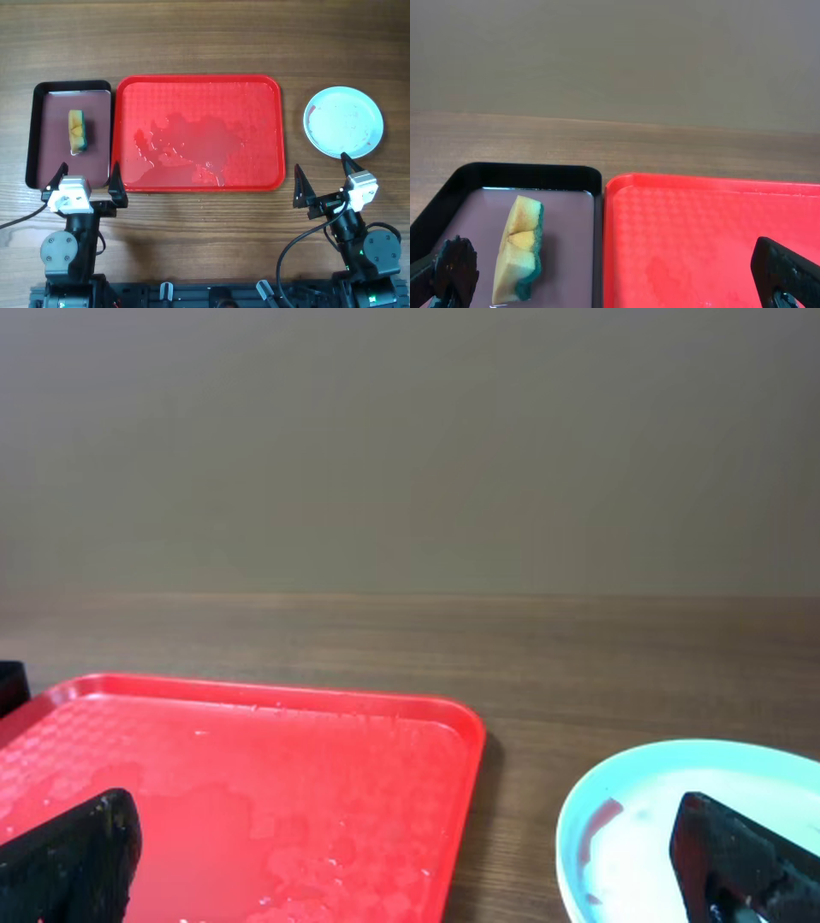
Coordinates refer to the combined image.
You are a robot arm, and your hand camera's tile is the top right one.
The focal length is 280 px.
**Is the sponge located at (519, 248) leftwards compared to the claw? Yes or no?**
yes

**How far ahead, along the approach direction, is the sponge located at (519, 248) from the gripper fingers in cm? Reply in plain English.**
The sponge located at (519, 248) is 11.7 centimeters ahead.

